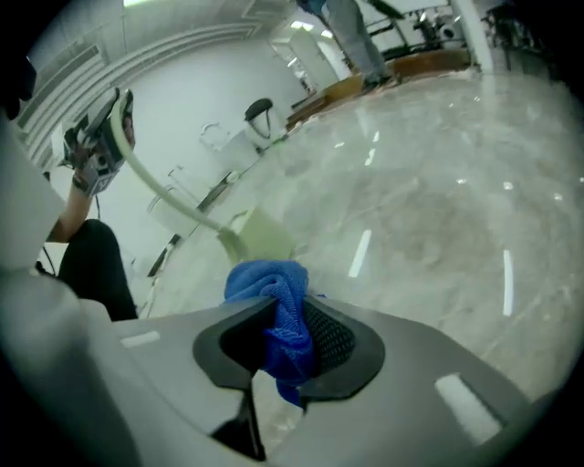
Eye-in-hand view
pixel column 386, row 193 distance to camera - 20.8 centimetres
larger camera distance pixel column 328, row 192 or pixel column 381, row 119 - pixel column 381, row 119
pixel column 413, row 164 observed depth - 20.2 centimetres
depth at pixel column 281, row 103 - 243.8 centimetres
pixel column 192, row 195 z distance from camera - 171.4 centimetres
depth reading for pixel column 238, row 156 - 140.2 centimetres
